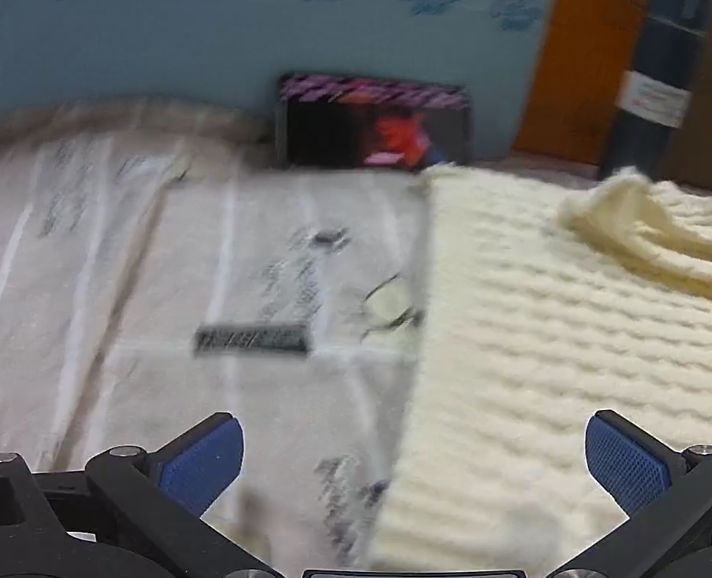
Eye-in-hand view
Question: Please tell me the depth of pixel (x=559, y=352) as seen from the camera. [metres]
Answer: That's 0.22 metres.

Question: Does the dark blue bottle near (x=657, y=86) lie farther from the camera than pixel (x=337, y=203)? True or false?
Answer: true

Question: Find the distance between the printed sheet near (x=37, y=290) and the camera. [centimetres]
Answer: Looks like 22 centimetres.

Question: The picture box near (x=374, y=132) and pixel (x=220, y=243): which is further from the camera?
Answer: The picture box near (x=374, y=132) is more distant.

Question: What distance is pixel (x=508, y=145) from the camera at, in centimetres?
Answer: It's about 49 centimetres away.

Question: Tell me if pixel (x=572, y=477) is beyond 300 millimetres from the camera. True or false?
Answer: false

